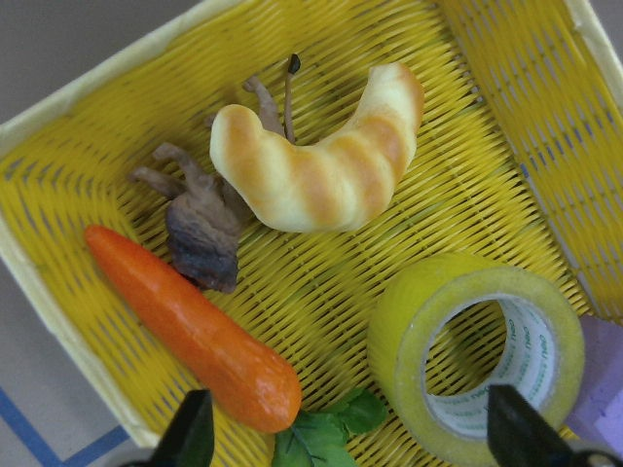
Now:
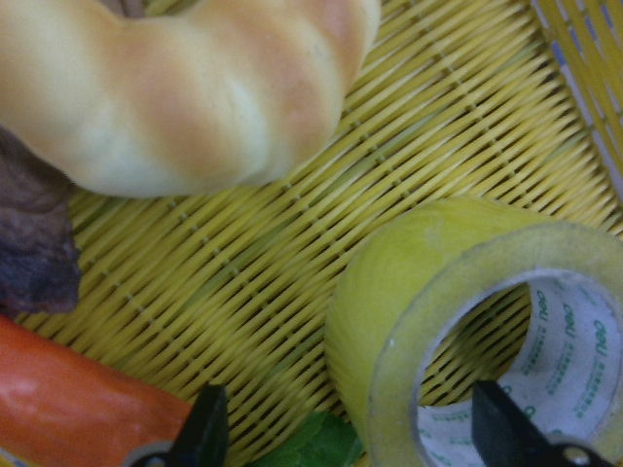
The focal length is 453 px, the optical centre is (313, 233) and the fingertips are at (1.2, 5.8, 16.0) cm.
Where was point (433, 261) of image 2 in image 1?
[437, 282]
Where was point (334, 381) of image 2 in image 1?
[371, 366]
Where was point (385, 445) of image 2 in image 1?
[404, 390]
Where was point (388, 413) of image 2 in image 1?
[407, 369]
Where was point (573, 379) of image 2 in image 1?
[529, 377]
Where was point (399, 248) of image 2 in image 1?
[418, 276]
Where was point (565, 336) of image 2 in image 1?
[525, 349]
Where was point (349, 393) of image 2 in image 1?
[382, 366]
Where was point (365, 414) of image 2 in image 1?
[393, 371]
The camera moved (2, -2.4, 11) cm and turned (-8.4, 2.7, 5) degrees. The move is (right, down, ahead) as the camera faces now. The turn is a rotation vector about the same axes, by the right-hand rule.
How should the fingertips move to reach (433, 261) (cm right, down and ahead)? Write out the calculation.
In image 1: (437, 282)
Lens distortion: small
With the camera's turn undone = (437, 282) rotated by (8.4, -2.7, -5) degrees = (415, 205)
Disparity in y = 205 − 261 = -56 px
Pixels from centre = 205 − 233 = -28 px
Depth = (focal length × move down − pixels from centre × move ahead) / disparity = (453 × (-2.4) − (-28) × 11) / (-56) = (-1087.2 − (-308)) / (-56) = -779.2 / (-56) = 13.9 cm
Right of the camera = (x − centre x) × depth / focal length = (433 − 313) × 13.9 / 453 = 3.7 cm
Down from the camera = (y − centre y) × depth / focal length = (261 − 233) × 13.9 / 453 = 0.9 cm
From the fingertips = (right, down, depth) − fingertips = (3.7, 0.9, 13.9) − (1.2, 5.8, 16.0) = (2.5, -4.9, -2.1) cm
Between the fingers? no
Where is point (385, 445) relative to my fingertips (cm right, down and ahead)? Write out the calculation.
In image 1: (404, 390)
Lens distortion: small
With the camera's turn undone = (404, 390) rotated by (8.4, -2.7, -5) degrees = (389, 311)
Disparity in y = 311 − 445 = -134 px
Pixels from centre = 311 − 233 = 78 px
Depth = (focal length × move down − pixels from centre × move ahead) / disparity = (453 × (-2.4) − 78 × 11) / (-134) = (-1087.2 − 858) / (-134) = -1945.2 / (-134) = 14.5 cm
Right of the camera = (x − centre x) × depth / focal length = (385 − 313) × 14.5 / 453 = 2.3 cm
Down from the camera = (y − centre y) × depth / focal length = (445 − 233) × 14.5 / 453 = 6.8 cm
From the fingertips = (right, down, depth) − fingertips = (2.3, 6.8, 14.5) − (1.2, 5.8, 16.0) = (1.1, 1.0, -1.5) cm
Between the fingers? yes
